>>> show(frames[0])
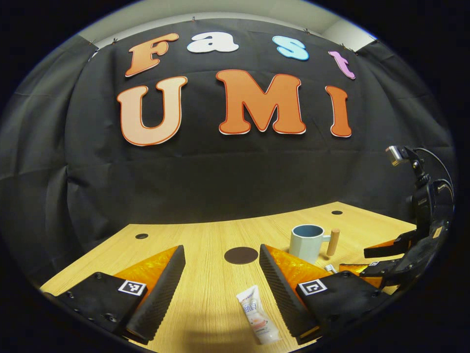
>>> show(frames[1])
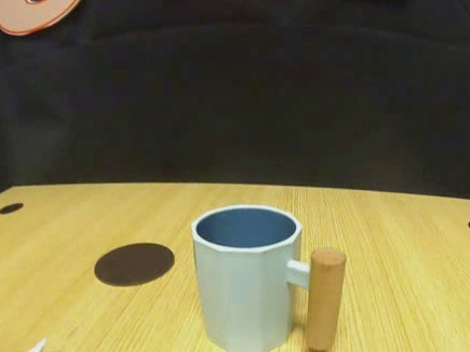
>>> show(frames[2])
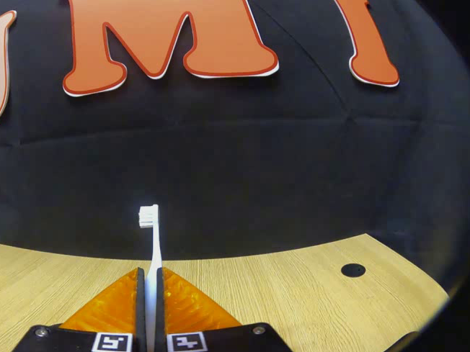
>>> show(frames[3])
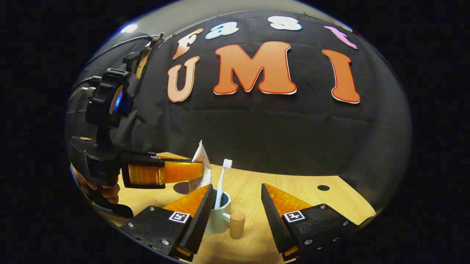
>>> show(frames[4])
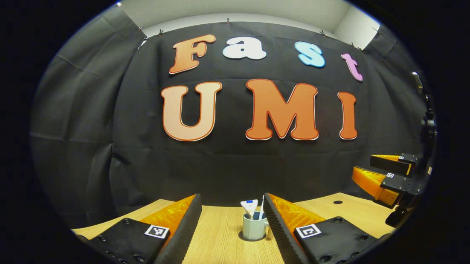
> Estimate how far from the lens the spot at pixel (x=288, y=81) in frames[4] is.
About 24.8 inches
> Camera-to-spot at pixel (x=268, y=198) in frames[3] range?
About 4.1 inches
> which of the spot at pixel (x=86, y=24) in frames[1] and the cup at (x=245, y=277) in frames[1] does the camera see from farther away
The spot at pixel (x=86, y=24) in frames[1]
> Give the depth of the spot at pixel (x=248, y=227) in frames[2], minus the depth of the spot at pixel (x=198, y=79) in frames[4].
-8.0 inches
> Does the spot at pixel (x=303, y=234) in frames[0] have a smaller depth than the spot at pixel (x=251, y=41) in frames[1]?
Yes
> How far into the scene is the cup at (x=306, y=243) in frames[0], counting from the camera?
About 10.4 inches
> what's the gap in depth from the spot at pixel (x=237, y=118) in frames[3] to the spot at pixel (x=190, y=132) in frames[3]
About 4.5 inches
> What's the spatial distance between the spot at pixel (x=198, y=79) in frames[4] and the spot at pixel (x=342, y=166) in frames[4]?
About 38.3 inches
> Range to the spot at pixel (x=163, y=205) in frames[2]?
About 15.0 inches
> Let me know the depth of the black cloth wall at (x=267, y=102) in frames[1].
About 20.6 inches
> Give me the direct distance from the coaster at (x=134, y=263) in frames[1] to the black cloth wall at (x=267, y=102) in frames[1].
About 12.9 inches
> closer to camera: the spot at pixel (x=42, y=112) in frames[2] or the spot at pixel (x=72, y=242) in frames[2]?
The spot at pixel (x=42, y=112) in frames[2]
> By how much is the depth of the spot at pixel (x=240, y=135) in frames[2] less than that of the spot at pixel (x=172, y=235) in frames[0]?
3.5 inches
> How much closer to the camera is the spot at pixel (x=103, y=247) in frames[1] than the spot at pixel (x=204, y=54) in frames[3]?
3.4 inches
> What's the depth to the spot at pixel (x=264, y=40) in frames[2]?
About 12.3 inches
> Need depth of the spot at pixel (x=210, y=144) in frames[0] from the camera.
About 19.1 inches
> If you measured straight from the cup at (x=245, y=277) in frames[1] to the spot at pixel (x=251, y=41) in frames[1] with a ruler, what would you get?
About 16.3 inches
